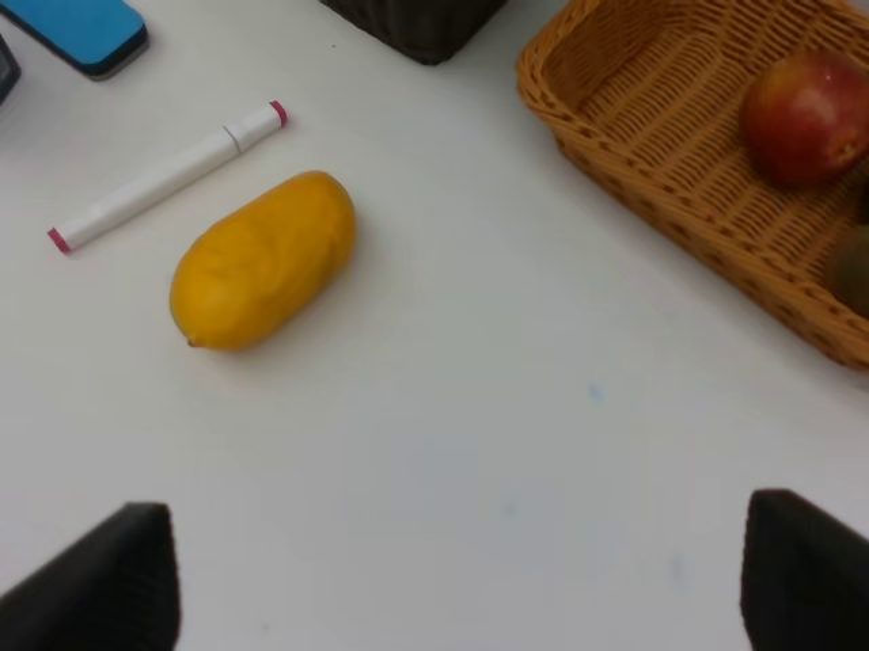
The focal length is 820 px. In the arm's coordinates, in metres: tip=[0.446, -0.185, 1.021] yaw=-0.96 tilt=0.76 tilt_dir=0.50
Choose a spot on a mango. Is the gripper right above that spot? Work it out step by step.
Mango: at (262, 257)
Spot straight below the gripper: (382, 612)
Offset right in the image ≈ -0.064 m
Offset up in the image ≈ 0.165 m
Image right, in the arm's axes = (cos(yaw), sin(yaw)) = (cos(-0.96), sin(-0.96)) = (0.574, -0.819)
Image up, in the arm's axes = (-sin(yaw), cos(yaw)) = (0.819, 0.574)
Move = offset right × image right + offset up × image up = -0.064 × (0.574, -0.819) + 0.165 × (0.819, 0.574) = (0.098, 0.147) m
Target = tip + move = (0.446, -0.185) + (0.098, 0.147) = (0.544, -0.038) m
Length of the move = √(0.098² + 0.147²) = 0.177 m
Lined up (within 0.02 m)? 0.177 ≥ 0.02, so no
